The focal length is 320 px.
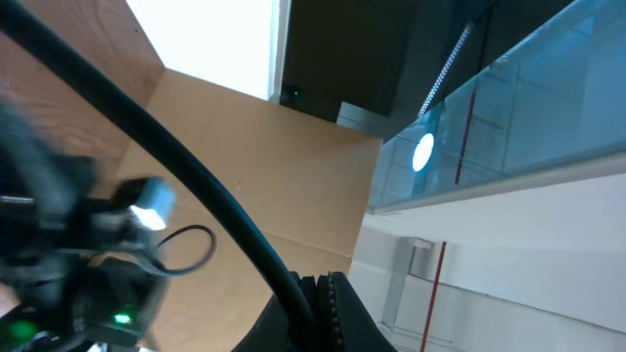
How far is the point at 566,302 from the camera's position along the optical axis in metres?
1.727

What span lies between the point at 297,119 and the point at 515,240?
1.587m

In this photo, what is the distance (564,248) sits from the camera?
5.465 ft

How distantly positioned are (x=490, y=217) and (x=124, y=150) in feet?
5.343

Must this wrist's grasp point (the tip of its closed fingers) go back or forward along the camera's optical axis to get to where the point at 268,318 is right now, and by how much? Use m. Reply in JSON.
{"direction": "back", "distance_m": 0.031}

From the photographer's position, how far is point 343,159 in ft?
3.508

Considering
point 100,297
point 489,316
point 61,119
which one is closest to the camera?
point 100,297

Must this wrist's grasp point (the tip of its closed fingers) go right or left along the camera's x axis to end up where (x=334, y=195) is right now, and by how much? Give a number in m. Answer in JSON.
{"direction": "right", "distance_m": 0.063}

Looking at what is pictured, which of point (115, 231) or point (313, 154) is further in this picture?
point (313, 154)

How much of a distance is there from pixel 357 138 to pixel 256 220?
435 millimetres

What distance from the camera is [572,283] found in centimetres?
170.3

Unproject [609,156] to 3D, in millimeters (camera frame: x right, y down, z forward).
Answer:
(778, -51, 830)

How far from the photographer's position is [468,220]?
5.992ft

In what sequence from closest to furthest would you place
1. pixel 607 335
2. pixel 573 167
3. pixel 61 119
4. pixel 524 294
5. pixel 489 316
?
pixel 61 119, pixel 573 167, pixel 607 335, pixel 524 294, pixel 489 316

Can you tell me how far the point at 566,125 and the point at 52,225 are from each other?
4.398 feet

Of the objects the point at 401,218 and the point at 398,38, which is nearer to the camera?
the point at 398,38

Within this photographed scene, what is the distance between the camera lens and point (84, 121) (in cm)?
73.4

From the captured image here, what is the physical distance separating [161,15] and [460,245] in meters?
2.767

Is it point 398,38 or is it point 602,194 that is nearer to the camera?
point 398,38

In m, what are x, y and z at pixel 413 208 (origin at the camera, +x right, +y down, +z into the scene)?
(0.625, 0.206, 2.023)

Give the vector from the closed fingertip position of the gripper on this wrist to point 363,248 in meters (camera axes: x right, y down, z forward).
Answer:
(0.524, 0.752, 3.349)

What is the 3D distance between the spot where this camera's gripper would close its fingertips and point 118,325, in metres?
0.257

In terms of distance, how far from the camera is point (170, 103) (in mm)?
1015

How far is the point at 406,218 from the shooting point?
2.324 meters

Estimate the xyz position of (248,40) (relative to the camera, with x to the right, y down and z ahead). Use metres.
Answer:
(-0.168, -0.344, 0.802)

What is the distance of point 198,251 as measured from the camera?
3.133ft

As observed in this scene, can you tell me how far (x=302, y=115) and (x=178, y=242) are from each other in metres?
0.559
